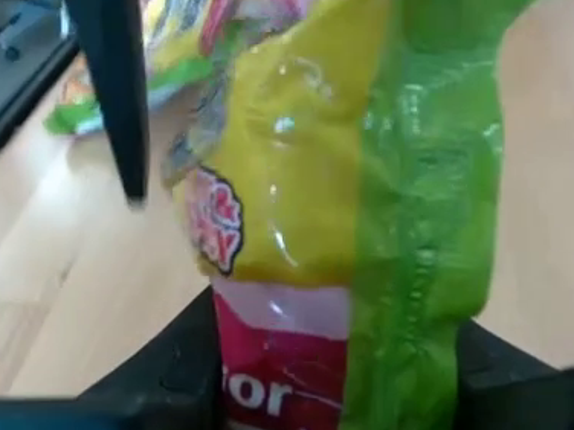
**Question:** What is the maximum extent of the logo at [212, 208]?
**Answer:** 1.4 centimetres

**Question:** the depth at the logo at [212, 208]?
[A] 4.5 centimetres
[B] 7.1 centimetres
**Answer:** B

